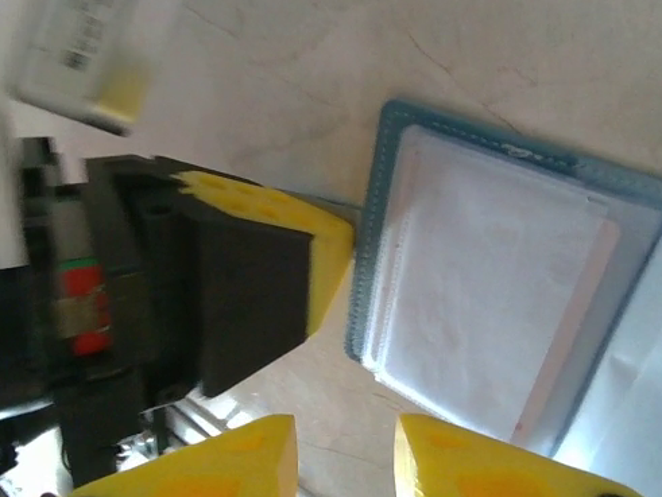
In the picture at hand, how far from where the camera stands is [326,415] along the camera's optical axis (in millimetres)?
245

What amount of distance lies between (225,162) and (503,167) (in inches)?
4.76

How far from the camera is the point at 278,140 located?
0.197 metres

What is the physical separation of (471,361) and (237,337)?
0.073 metres

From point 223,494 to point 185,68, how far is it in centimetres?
18.3

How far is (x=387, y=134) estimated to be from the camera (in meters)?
0.164

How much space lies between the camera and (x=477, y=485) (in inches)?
2.75

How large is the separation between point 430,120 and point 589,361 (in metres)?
0.080

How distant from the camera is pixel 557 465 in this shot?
2.75 inches

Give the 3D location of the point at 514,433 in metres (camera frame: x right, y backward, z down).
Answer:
(0.058, -0.167, 0.059)

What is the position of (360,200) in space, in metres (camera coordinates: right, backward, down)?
(0.010, -0.183, -0.017)

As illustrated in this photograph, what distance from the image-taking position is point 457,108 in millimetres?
149

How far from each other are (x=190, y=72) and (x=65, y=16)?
0.118 metres

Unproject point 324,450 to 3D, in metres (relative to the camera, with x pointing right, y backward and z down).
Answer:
(-0.003, -0.257, 0.098)

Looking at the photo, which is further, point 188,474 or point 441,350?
point 441,350

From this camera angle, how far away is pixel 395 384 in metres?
0.195

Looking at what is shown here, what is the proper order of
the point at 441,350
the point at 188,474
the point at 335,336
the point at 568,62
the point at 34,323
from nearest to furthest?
the point at 188,474 → the point at 34,323 → the point at 568,62 → the point at 441,350 → the point at 335,336

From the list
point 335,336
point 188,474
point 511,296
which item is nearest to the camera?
point 188,474

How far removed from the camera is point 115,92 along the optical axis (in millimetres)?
110

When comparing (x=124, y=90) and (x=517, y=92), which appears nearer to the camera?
(x=124, y=90)

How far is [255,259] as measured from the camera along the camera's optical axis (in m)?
0.145

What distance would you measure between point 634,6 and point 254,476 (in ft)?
0.398

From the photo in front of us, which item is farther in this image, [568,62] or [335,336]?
[335,336]
